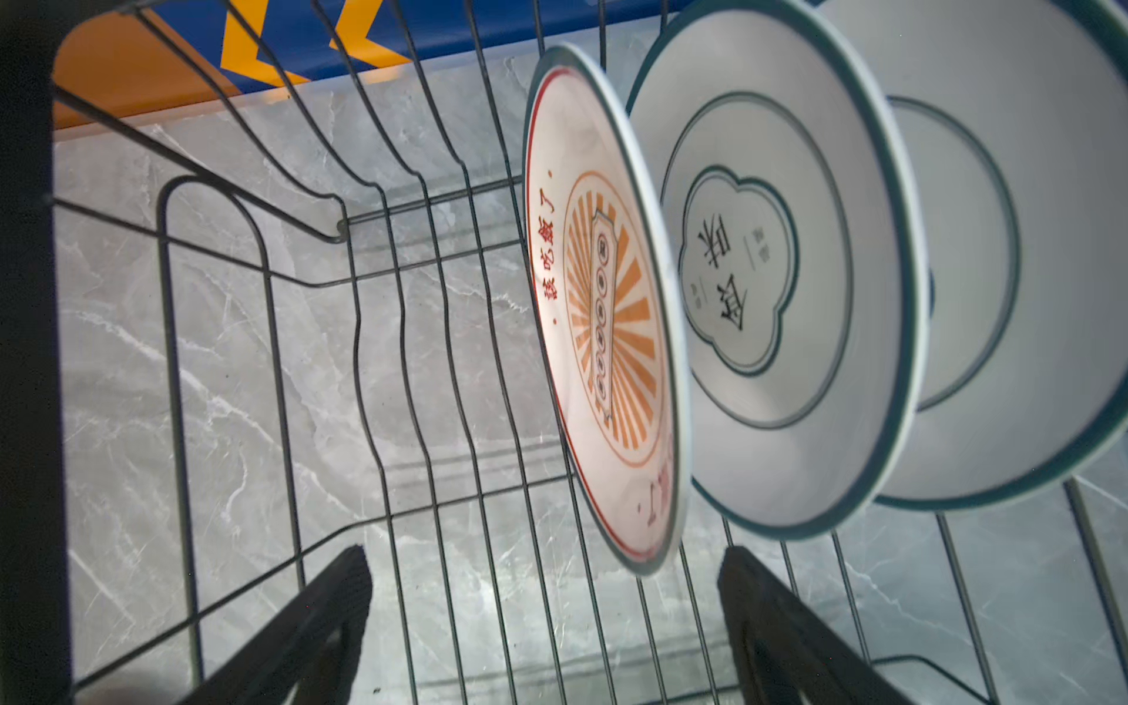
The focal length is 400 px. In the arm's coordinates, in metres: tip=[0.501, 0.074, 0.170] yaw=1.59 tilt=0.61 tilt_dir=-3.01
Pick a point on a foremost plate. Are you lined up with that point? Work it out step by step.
Foremost plate: pixel (608, 306)
Going straight down, the gripper lands at: (566, 464)
Offset right in the picture: about 0.019 m
Offset up in the picture: about 0.068 m
Picture right, in the arm's axes = (cos(yaw), sin(yaw)) = (cos(1.59), sin(1.59)) = (-0.019, 1.000)
Picture up, in the arm's axes = (-sin(yaw), cos(yaw)) = (-1.000, -0.019)
Move = offset right * picture right + offset up * picture up = 0.019 * (-0.019, 1.000) + 0.068 * (-1.000, -0.019) = (-0.068, 0.018) m
Target = tip + move = (0.501, 0.074) + (-0.068, 0.018) = (0.433, 0.092) m
Length of the move = sqrt((-0.068)^2 + 0.018^2) = 0.070 m
Lined up (within 0.02 m)? 0.070 >= 0.02, so no
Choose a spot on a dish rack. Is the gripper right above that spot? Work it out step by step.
Dish rack: pixel (667, 664)
Going straight down, the gripper lands at: (566, 464)
Offset right in the picture: about 0.057 m
Offset up in the picture: about -0.106 m
Picture right, in the arm's axes = (cos(yaw), sin(yaw)) = (cos(1.59), sin(1.59)) = (-0.019, 1.000)
Picture up, in the arm's axes = (-sin(yaw), cos(yaw)) = (-1.000, -0.019)
Move = offset right * picture right + offset up * picture up = 0.057 * (-0.019, 1.000) + (-0.106) * (-1.000, -0.019) = (0.105, 0.059) m
Target = tip + move = (0.501, 0.074) + (0.105, 0.059) = (0.606, 0.133) m
Length of the move = sqrt(0.105^2 + 0.059^2) = 0.120 m
Lined up (within 0.02 m)? 0.120 >= 0.02, so no
